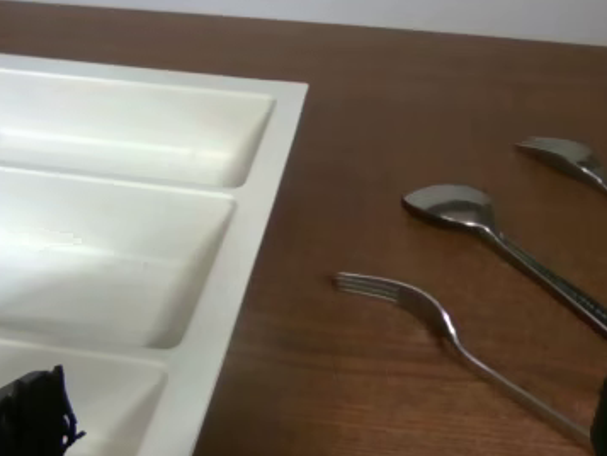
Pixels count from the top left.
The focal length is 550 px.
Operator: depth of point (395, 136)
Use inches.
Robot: 16.8
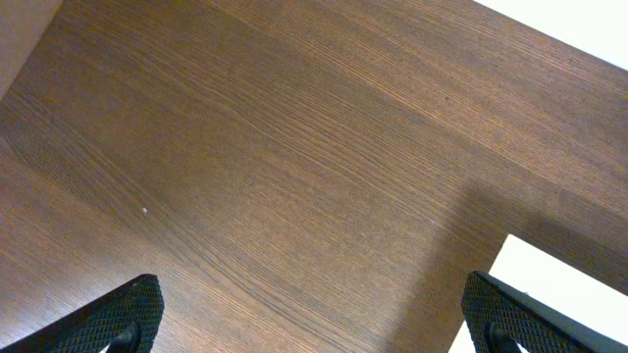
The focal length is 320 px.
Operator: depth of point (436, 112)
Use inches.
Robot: 14.0
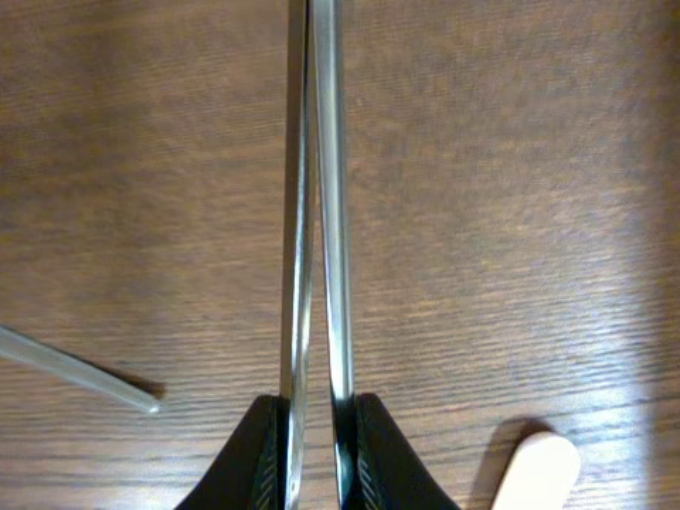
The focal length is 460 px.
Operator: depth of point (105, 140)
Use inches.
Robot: 5.8
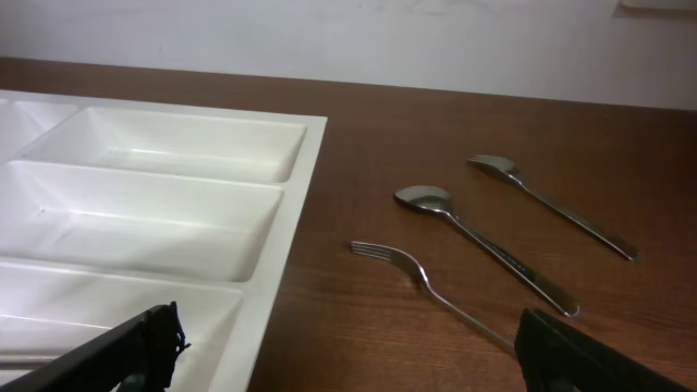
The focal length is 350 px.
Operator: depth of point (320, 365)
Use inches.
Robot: 9.2
